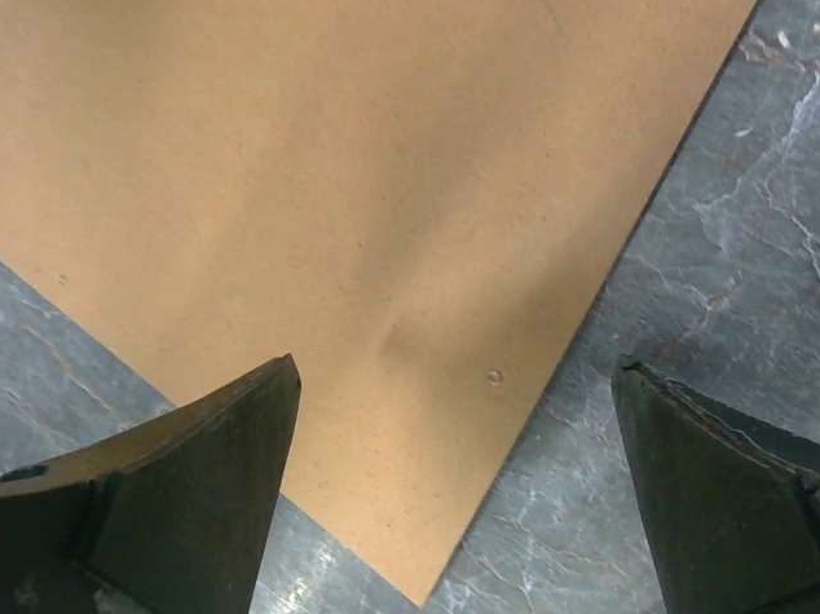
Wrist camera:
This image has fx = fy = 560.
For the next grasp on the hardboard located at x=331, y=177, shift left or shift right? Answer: Left
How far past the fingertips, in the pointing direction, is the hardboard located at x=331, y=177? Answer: 69mm
